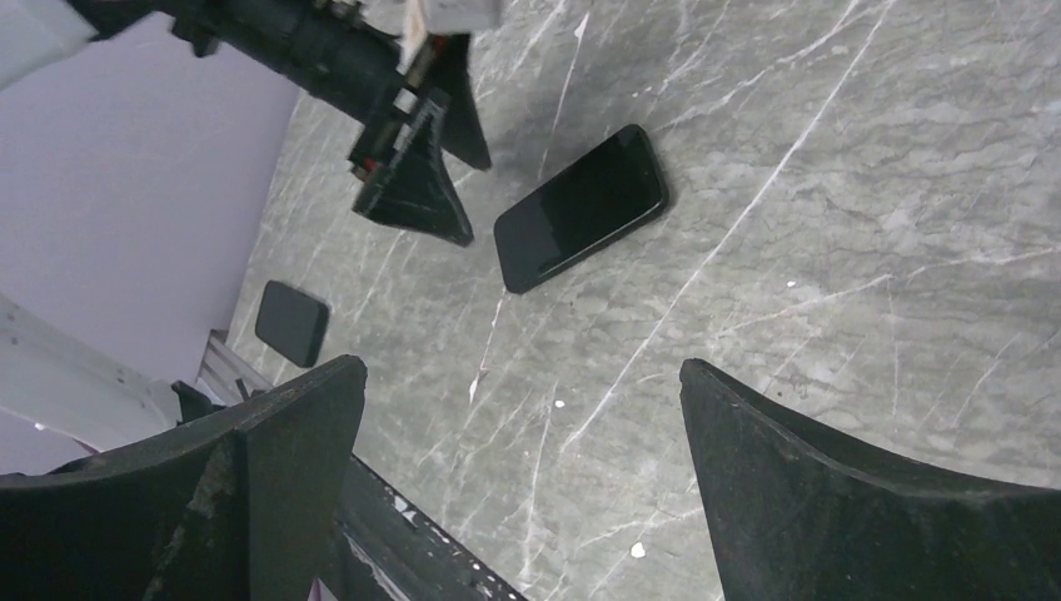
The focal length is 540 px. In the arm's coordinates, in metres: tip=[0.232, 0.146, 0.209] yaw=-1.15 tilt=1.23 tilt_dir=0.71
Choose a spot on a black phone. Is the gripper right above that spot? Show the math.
Black phone: pixel (606, 194)
Going straight down, the gripper lands at: (761, 403)
Gap right in the image: about -0.087 m
Gap up in the image: about 0.146 m
Image right, in the arm's axes = (cos(yaw), sin(yaw)) = (cos(-1.15), sin(-1.15)) = (0.408, -0.913)
Image up, in the arm's axes = (-sin(yaw), cos(yaw)) = (0.913, 0.408)
Move = gap right * image right + gap up * image up = -0.087 * (0.408, -0.913) + 0.146 * (0.913, 0.408) = (0.098, 0.139) m
Target = tip + move = (0.232, 0.146) + (0.098, 0.139) = (0.330, 0.285) m
Length of the move = sqrt(0.098^2 + 0.139^2) = 0.170 m
Lined up (within 0.02 m)? 0.170 >= 0.02, so no
